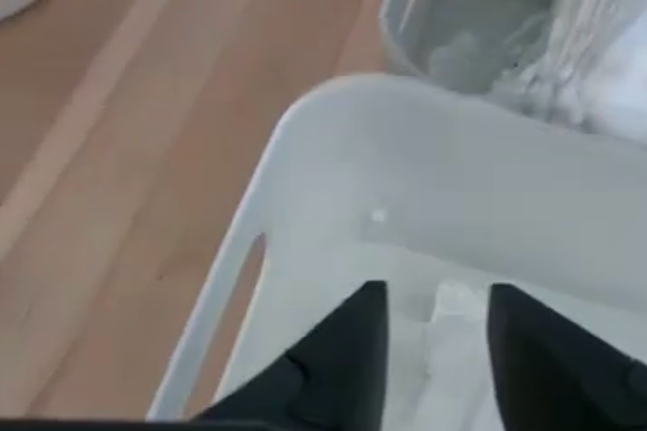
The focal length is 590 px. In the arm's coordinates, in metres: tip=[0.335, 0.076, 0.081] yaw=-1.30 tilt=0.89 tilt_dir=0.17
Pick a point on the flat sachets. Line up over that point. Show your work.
Flat sachets: pixel (430, 406)
Going straight down, the gripper lands at: (382, 408)
Gap right in the picture ≈ 0.014 m
Gap up in the picture ≈ -0.002 m
Picture right, in the arm's axes = (cos(yaw), sin(yaw)) = (cos(-1.30), sin(-1.30)) = (0.267, -0.964)
Picture up, in the arm's axes = (-sin(yaw), cos(yaw)) = (0.964, 0.267)
Move = gap right · picture right + gap up · picture up = 0.014 · (0.267, -0.964) + (-0.002) · (0.964, 0.267) = (0.002, -0.014) m
Goal = tip + move = (0.335, 0.076) + (0.002, -0.014) = (0.337, 0.062) m
Distance to move = √(0.002² + (-0.014)²) = 0.014 m
Lined up before the move (within 0.02 m)? 0.014 < 0.02, so yes
